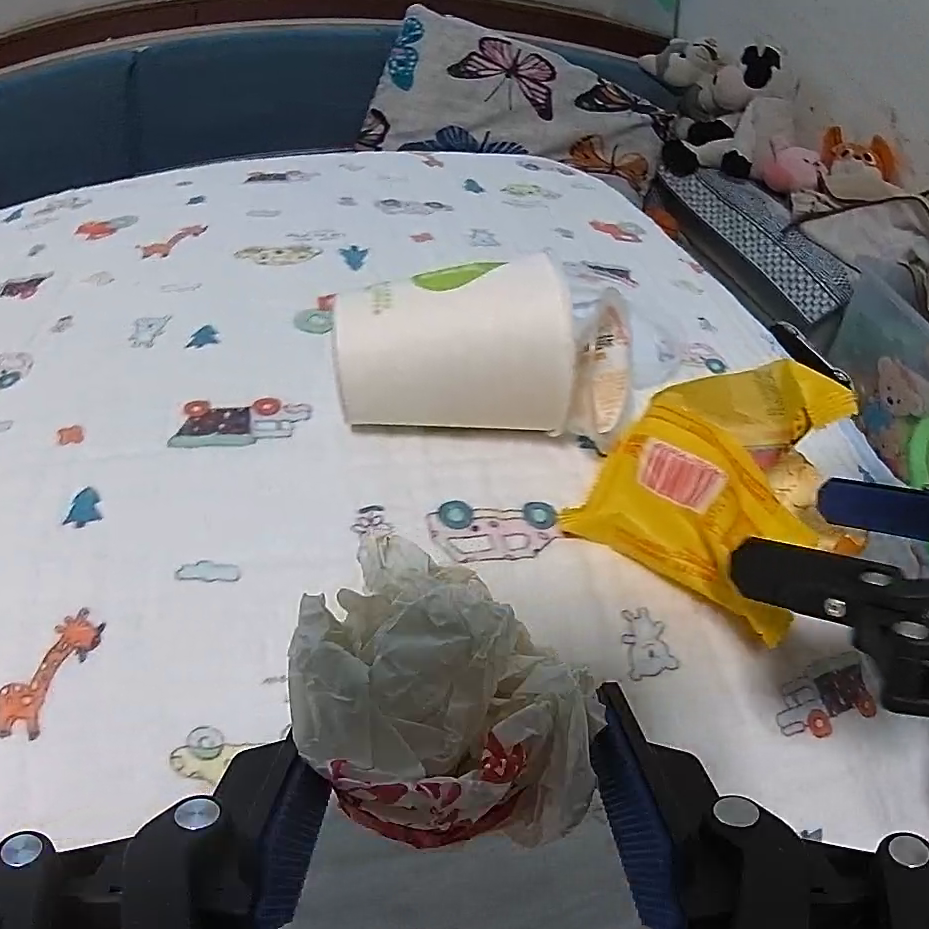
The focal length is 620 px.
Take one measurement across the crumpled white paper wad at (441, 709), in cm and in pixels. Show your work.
Actual size ≈ 4.3 cm
Edges: (350, 814), (519, 620)
Apparent size = √((519 - 350)² + (814 - 620)²) = 257 px
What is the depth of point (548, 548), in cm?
21.8
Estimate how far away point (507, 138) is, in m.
0.937
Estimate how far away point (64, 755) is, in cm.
14.7
